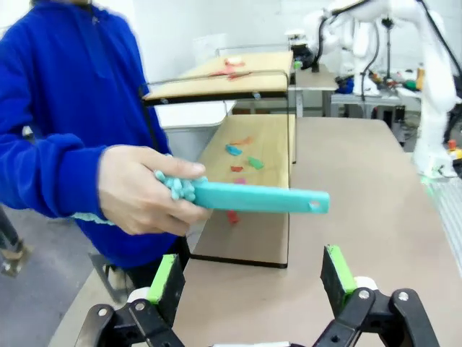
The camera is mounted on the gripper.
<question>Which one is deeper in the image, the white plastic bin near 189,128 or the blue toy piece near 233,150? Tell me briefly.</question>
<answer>It's the white plastic bin.</answer>
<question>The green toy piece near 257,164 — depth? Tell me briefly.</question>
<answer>It's roughly 50.6 cm from the lens.</answer>
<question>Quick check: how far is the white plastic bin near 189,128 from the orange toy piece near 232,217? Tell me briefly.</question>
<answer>Close to 71.5 cm.</answer>
